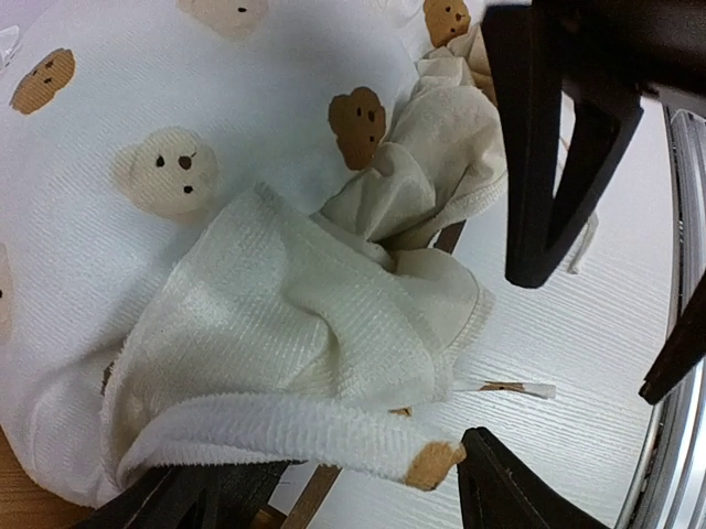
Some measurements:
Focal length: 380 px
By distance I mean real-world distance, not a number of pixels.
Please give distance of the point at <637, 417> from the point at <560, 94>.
The point at <637, 417> and the point at <560, 94> are 26.6 centimeters apart.
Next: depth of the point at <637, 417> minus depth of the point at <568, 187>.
Along the depth axis, the point at <637, 417> lies beyond the point at <568, 187> by 10.8 centimeters.
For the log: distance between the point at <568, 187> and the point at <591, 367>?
The estimated distance from the point at <591, 367> to the point at <568, 187> is 20.1 centimeters.
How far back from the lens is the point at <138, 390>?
The image puts the point at <138, 390> at a depth of 8.6 centimeters.
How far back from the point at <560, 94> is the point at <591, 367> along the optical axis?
Behind the point at <560, 94>, at a greater camera distance, sits the point at <591, 367>, by 15.0 centimeters.
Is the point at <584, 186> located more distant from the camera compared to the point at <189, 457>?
yep
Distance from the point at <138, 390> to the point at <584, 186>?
The 3D distance between the point at <584, 186> and the point at <138, 390> comes to 13.8 centimeters.
